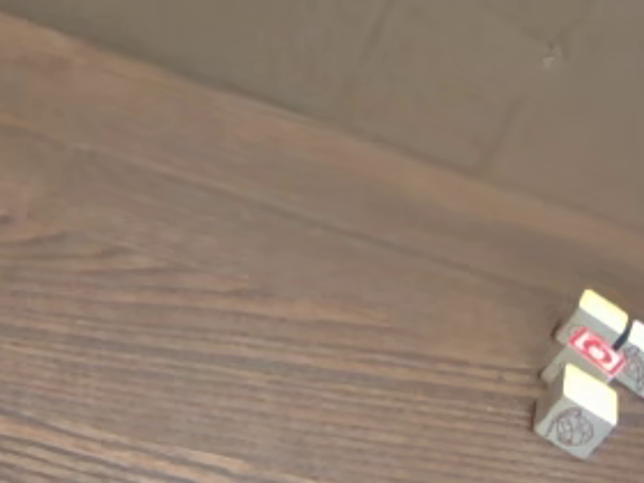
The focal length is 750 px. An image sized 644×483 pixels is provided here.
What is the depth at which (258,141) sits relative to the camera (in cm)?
55.4

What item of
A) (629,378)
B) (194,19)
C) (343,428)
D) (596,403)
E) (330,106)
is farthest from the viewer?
(330,106)

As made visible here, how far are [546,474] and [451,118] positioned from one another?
34.5cm

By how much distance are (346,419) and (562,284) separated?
27.4cm

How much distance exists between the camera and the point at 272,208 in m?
0.48

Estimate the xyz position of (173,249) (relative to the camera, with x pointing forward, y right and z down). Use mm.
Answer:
(406, -82, 4)

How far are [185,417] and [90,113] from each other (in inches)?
9.74

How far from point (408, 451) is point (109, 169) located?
0.768 ft

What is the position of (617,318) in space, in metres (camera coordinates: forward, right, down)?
(0.493, 0.184, 0.047)

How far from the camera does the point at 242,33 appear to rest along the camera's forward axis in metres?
0.59

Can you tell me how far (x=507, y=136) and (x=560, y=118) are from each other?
1.85 inches

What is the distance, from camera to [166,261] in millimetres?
395

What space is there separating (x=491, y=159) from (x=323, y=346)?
0.35 m

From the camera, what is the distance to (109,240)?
15.26 inches

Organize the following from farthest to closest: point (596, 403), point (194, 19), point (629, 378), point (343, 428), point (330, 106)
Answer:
point (330, 106) → point (194, 19) → point (629, 378) → point (596, 403) → point (343, 428)

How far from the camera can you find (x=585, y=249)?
64.0cm

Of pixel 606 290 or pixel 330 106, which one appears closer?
pixel 606 290

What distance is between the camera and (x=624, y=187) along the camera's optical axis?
71.3cm

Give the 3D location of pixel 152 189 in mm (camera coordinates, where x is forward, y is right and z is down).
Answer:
(444, -103, -31)

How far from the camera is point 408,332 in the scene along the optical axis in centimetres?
43.9

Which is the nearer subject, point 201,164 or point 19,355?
point 19,355

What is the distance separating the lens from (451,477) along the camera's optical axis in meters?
0.36

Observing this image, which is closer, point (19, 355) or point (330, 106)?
point (19, 355)
